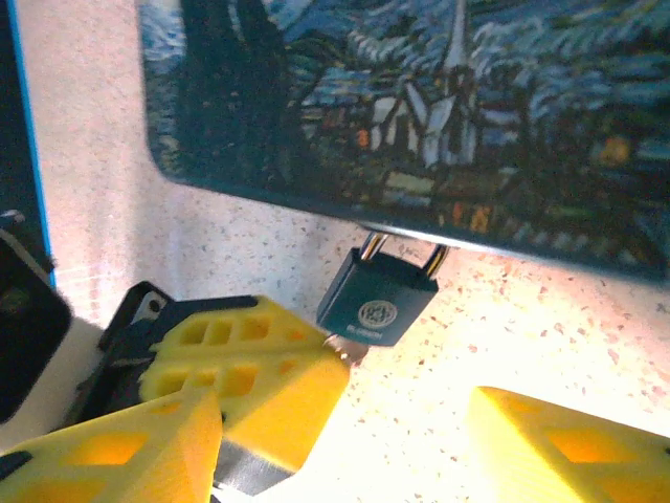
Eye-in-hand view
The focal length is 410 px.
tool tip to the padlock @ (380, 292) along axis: 2cm.
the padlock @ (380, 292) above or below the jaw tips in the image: Above.
